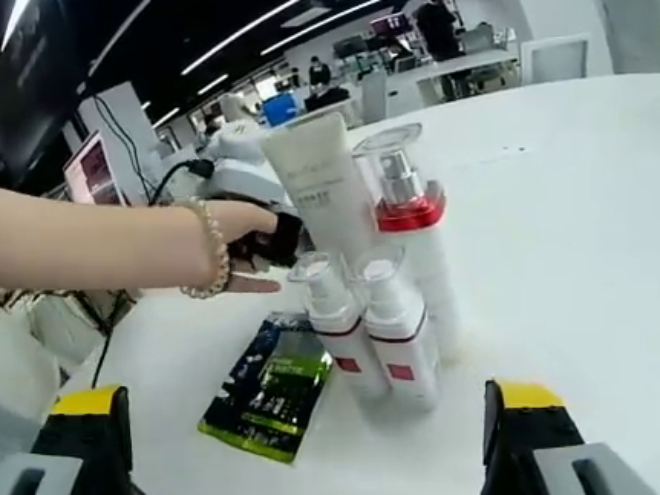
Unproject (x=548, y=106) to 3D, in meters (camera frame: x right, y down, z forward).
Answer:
(0.527, -0.329, 0.586)

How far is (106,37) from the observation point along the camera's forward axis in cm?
239.6

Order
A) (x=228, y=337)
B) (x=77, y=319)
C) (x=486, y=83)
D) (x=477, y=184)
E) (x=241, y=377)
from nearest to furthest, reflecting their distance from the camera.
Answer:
(x=241, y=377), (x=228, y=337), (x=477, y=184), (x=77, y=319), (x=486, y=83)

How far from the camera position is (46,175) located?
11.324 feet

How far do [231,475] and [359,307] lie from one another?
0.562 ft

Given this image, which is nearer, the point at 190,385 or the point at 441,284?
the point at 441,284

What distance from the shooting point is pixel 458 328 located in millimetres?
202

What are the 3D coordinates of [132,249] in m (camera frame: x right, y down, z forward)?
(-0.124, 0.001, 0.177)

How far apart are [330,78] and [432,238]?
5.551 metres

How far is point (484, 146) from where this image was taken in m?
0.536

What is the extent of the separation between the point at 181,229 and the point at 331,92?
263.6cm

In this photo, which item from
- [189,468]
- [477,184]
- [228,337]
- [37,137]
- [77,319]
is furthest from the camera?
[77,319]

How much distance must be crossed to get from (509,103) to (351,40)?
475.3cm

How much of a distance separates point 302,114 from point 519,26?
7.183 feet

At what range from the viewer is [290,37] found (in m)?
4.624

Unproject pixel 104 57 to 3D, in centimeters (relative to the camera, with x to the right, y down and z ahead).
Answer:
(-281.6, -245.2, 285.0)

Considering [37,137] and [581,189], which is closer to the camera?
[581,189]

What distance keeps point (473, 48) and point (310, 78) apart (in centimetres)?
292.6

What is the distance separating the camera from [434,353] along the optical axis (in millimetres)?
181

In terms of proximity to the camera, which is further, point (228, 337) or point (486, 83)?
point (486, 83)

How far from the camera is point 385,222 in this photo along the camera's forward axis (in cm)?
18.1

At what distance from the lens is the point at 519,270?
0.265 meters

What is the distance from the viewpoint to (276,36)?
15.008 feet
